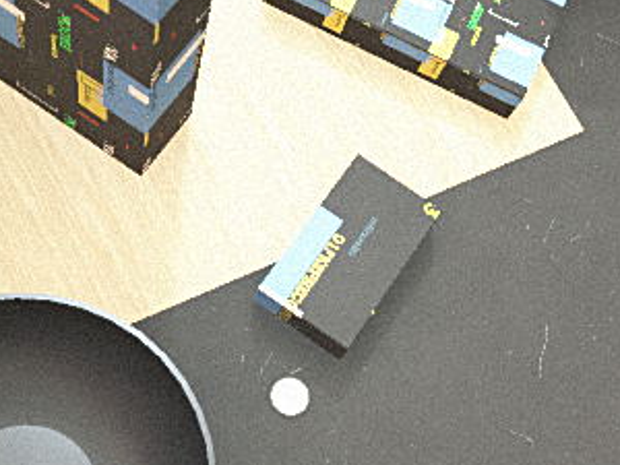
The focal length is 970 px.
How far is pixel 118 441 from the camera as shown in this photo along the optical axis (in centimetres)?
50.2

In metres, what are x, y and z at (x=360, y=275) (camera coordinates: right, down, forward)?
(0.028, 0.025, 0.552)

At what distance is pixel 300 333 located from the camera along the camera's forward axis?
1.822ft

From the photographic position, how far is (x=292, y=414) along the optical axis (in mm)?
534

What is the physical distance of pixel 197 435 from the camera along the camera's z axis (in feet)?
1.545

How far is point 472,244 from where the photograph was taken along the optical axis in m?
0.599

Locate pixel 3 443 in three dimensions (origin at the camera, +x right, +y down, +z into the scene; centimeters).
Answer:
(-16.1, 11.0, 49.3)

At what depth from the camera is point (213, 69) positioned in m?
0.608

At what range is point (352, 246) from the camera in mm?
558

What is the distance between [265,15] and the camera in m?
0.630

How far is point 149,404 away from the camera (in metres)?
0.494
